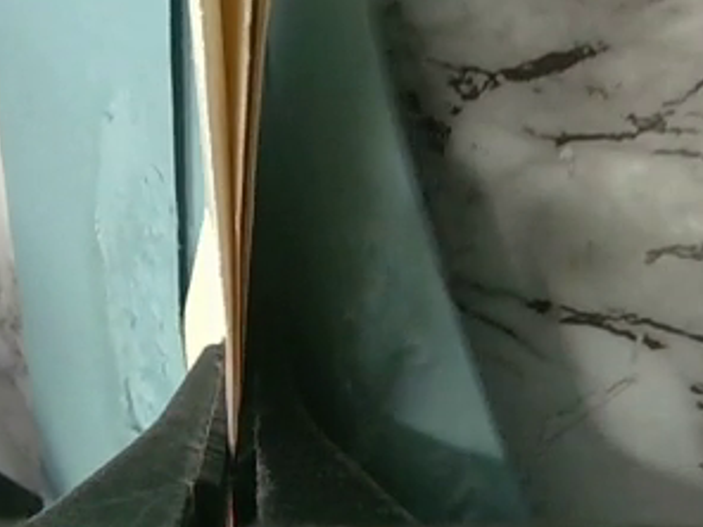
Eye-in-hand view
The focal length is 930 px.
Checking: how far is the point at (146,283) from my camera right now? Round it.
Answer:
18 cm
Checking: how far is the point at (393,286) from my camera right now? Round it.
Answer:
12 cm
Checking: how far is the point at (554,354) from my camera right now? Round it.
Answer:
11 cm
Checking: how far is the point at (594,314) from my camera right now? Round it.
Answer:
10 cm
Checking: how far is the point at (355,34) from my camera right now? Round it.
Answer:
12 cm
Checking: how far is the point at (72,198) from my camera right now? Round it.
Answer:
20 cm
